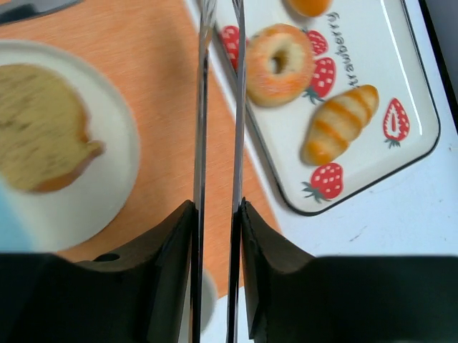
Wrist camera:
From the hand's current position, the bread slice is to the left.
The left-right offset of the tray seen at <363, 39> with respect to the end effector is 0.183 meters right.
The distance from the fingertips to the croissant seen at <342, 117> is 0.246 meters.
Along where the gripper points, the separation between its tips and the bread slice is 0.101 meters.
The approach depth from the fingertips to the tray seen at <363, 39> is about 0.294 meters.
